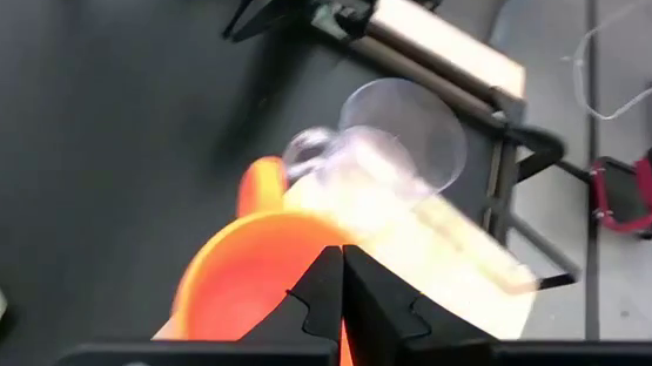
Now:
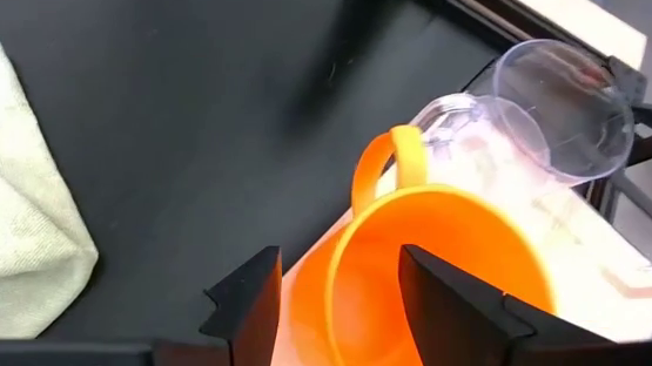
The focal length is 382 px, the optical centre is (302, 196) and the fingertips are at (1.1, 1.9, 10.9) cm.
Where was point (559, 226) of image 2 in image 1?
[441, 235]
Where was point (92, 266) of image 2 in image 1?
out of view
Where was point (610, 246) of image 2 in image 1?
[487, 250]
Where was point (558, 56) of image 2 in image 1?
[401, 92]
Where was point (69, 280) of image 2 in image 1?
out of view
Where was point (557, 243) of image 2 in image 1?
[438, 251]
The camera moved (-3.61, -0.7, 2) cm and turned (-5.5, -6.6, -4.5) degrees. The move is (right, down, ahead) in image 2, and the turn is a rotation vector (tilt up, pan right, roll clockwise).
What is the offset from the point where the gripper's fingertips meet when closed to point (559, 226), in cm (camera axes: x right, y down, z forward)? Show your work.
Match in image 1: (441, 235)
Lens distortion: small
With the camera's turn undone = (441, 235) rotated by (5.5, 6.6, 4.5) degrees = (490, 212)
Parallax in x = 490 - 559 = -69 px
Pixels from centre = 490 - 302 = 188 px
Depth = (focal length * move right - pixels from centre * move ahead) / parallax = (382 * (-3.61) - 188 * 2) / (-69) = (-1379.02 - 376) / (-69) = -1755.02 / (-69) = 25.4 cm
Right of the camera ≈ 17.3 cm
Down from the camera ≈ 2.1 cm
From the fingertips = (right, down, depth) - fingertips = (17.3, 2.1, 25.4) - (1.1, 1.9, 10.9) = (16.2, 0.2, 14.5) cm
Between the fingers? no
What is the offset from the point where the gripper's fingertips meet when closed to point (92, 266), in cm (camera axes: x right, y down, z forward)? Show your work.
Match in image 1: out of view, so can't triangulate
Depth by eye ≈ 30.6 cm
Right of the camera ≈ -17.0 cm
Down from the camera ≈ 5.7 cm
From the fingertips = (right, down, depth) - fingertips = (-17.0, 5.7, 30.6) - (1.1, 1.9, 10.9) = (-18.1, 3.8, 19.7) cm
Between the fingers? no
